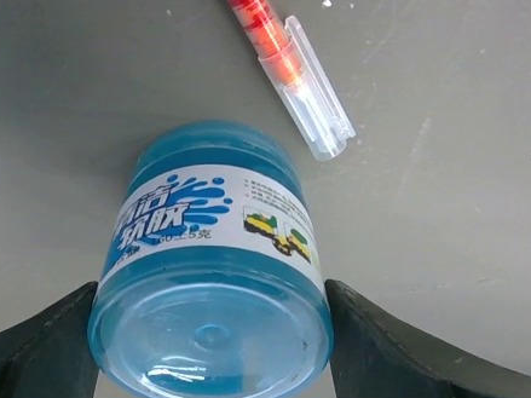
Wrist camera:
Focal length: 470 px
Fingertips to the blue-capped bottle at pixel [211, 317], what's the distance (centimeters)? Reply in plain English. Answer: Around 3.6 centimetres to the blue-capped bottle at pixel [211, 317].
